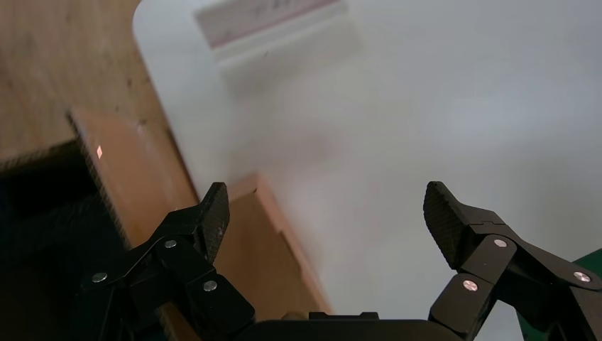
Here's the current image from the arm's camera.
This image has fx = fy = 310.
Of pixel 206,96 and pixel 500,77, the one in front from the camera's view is pixel 206,96.
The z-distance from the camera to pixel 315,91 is 15.9 in.
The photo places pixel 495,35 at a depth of 16.9 in.
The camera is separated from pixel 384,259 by 18.2 in.
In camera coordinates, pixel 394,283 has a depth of 18.6 in.
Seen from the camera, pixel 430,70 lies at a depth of 16.6 in.
